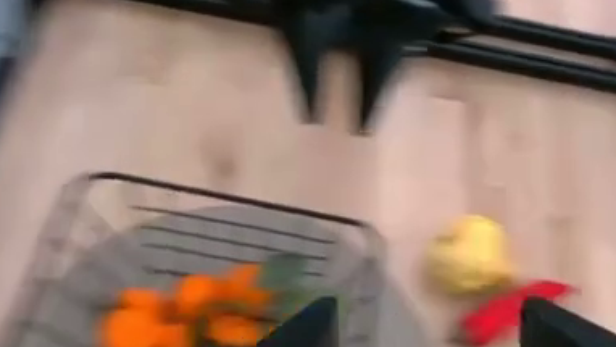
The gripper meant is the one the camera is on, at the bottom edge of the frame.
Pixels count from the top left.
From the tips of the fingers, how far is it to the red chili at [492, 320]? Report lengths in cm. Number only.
41

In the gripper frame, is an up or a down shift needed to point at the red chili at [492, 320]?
down

